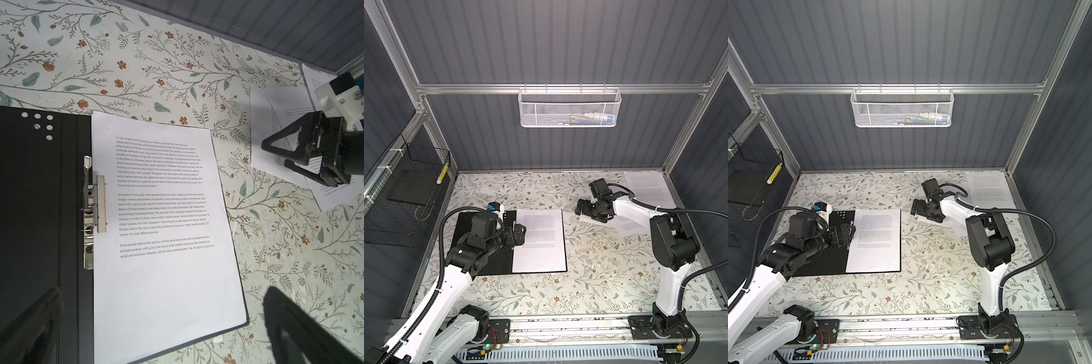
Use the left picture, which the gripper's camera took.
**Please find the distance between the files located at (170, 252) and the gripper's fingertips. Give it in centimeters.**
20.0 centimeters

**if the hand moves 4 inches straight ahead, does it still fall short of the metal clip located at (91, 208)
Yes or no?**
yes

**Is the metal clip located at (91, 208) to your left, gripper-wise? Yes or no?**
yes

